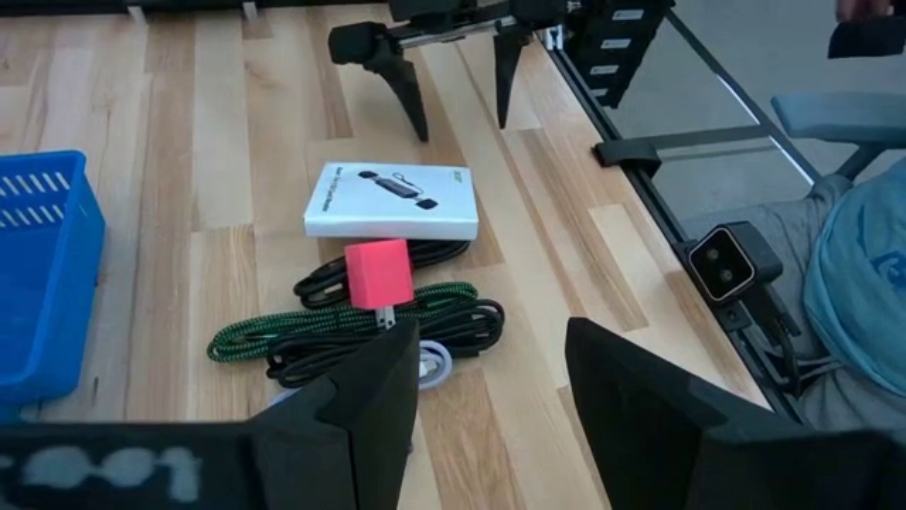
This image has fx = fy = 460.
how far in front of the tool tip is the red plug at pixel 378,268, along the approach
(in millimetres) Return JSON.
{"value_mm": 158}
Report fingertip-to-white box at pixel 375,199 range. (in millimetres) Return JSON.
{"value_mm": 233}
Measure the sideways offset of the red plug at pixel 378,268 from the jaws. (in millimetres) Return JSON. Count left as positive.
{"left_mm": 56}
